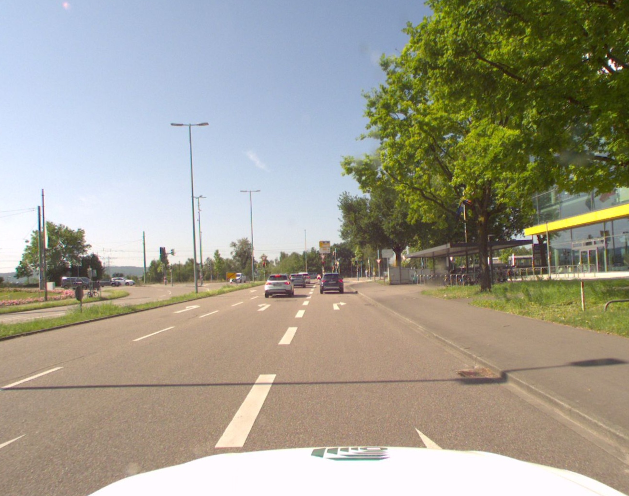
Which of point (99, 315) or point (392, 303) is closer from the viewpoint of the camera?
point (99, 315)

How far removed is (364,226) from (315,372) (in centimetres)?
3634

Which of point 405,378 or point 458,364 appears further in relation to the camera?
point 458,364

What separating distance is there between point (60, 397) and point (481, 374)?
19.0ft

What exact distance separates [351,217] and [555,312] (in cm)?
3239

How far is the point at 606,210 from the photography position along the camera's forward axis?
36.6 meters

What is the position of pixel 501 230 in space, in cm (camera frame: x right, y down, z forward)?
(2657, -237, 6490)

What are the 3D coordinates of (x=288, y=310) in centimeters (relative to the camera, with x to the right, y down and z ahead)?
(-106, 261, 1982)

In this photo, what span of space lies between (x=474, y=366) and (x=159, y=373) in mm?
5042

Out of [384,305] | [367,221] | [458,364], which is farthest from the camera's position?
[367,221]

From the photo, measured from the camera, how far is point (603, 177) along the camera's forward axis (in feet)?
38.6

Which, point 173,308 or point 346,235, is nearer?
point 173,308

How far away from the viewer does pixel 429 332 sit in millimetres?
10981

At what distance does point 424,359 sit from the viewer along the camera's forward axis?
795 cm

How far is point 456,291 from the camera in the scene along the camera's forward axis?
24.4m

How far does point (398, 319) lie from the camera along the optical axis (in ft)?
49.4

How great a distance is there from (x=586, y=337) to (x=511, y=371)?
3.12 m

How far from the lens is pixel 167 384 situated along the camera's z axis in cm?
667

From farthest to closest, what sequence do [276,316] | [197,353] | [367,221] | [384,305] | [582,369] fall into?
[367,221] > [384,305] > [276,316] > [197,353] > [582,369]

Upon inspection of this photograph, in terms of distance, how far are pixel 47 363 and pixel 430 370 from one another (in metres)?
6.90

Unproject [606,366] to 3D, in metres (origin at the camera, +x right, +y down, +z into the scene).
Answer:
(4.05, 1.63, 6.17)

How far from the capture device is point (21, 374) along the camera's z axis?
7.73 meters

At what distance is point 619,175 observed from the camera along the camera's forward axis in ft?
38.0
